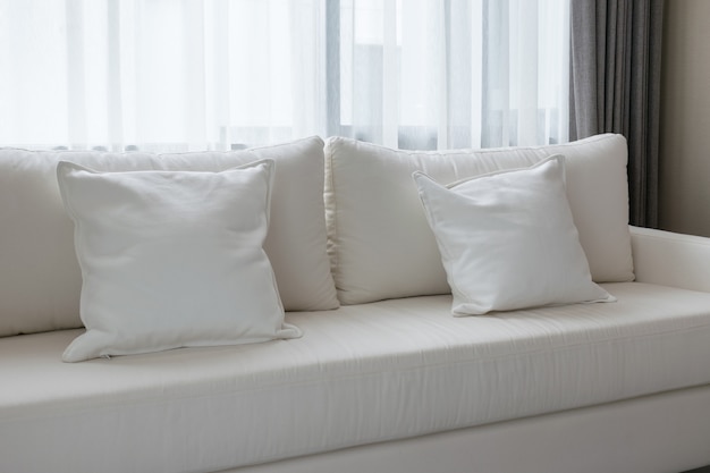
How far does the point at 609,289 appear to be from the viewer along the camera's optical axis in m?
2.63

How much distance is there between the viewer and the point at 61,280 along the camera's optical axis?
2.07m

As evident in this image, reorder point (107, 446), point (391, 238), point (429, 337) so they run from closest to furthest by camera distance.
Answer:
point (107, 446)
point (429, 337)
point (391, 238)

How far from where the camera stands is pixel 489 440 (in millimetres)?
1988

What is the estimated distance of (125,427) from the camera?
5.38 ft

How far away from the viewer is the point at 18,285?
80.1 inches

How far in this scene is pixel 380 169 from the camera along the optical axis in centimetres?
250

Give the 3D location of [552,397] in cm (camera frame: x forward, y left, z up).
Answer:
(205, -47, -39)

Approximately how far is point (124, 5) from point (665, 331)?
72.6 inches

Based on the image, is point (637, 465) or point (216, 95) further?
point (216, 95)

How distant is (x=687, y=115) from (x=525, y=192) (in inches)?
60.2

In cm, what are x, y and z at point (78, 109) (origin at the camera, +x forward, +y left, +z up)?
(260, 84, 39)

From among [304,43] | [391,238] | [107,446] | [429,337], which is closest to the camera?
[107,446]

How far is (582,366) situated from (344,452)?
641 millimetres

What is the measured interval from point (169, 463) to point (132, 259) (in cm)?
48

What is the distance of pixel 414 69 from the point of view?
3.18 metres

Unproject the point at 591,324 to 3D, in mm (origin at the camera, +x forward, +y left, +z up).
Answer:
(2156, -597, -223)

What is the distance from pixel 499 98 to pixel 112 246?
1.92m

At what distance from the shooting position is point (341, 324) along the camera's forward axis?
2.16 m

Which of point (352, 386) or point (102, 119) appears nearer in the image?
point (352, 386)

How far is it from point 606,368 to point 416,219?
2.26ft

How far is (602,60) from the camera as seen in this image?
3.49 metres
